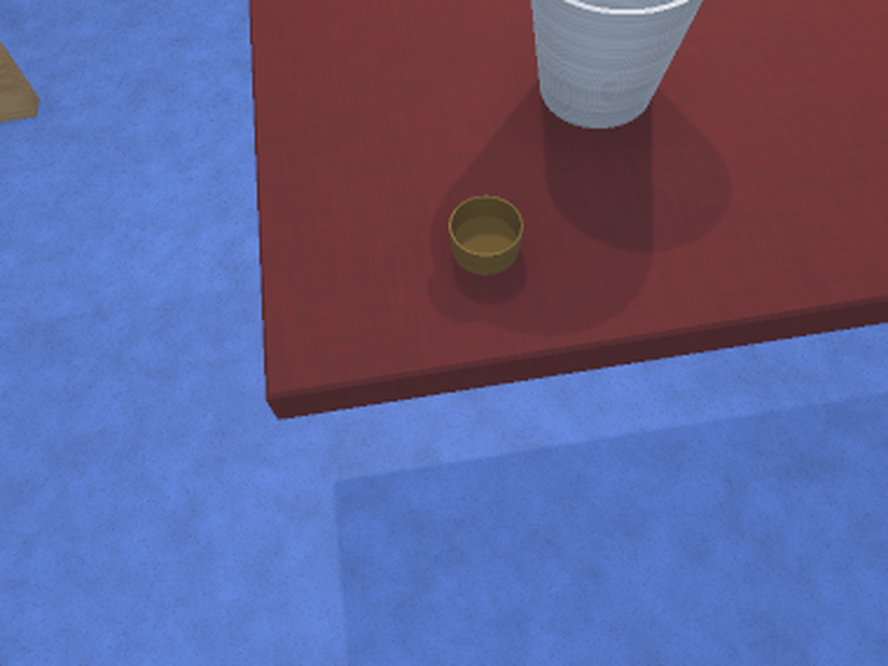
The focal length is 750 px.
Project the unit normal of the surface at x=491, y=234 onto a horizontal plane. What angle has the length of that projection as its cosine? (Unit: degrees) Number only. 90
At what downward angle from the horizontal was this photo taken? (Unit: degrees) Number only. 63
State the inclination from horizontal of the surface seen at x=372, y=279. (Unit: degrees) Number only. 0
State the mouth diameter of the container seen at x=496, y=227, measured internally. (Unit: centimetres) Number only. 3
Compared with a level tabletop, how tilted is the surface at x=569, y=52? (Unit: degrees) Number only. 81
